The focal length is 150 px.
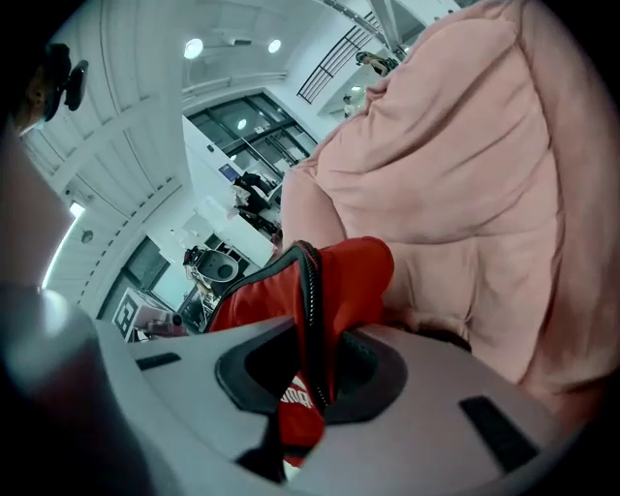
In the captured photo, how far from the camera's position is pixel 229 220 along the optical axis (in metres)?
2.464

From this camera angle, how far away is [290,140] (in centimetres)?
425.6

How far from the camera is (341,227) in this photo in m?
0.316

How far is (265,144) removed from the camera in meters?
3.739

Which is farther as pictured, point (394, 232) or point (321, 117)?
point (321, 117)

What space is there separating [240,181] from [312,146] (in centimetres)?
337.0

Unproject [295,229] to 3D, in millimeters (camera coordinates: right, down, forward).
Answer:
(-44, -37, 338)

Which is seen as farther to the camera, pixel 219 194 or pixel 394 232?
pixel 219 194

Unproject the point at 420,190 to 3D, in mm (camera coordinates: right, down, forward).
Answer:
(118, -61, 137)

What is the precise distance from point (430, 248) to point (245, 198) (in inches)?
122.38

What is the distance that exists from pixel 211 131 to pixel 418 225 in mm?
4960

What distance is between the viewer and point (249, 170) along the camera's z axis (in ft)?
10.915

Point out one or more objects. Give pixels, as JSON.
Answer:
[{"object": "backpack", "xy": [329, 282]}, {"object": "pink seat", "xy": [455, 195]}]

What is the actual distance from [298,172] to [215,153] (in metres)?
3.732

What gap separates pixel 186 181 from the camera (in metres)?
2.253

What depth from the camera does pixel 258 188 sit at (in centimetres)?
277.8

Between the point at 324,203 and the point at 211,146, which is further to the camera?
the point at 211,146

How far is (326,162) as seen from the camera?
244 mm
